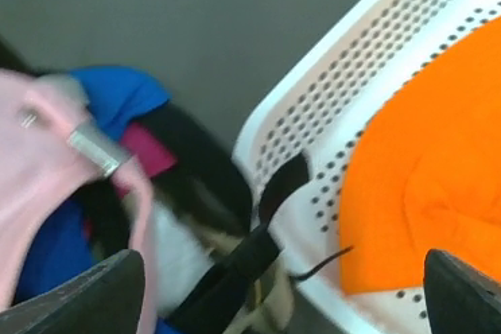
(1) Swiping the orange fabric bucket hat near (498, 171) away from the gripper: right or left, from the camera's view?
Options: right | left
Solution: right
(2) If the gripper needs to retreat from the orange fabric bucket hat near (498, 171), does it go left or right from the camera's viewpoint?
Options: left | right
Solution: left
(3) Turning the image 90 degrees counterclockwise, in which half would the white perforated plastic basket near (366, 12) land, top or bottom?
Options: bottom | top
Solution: top
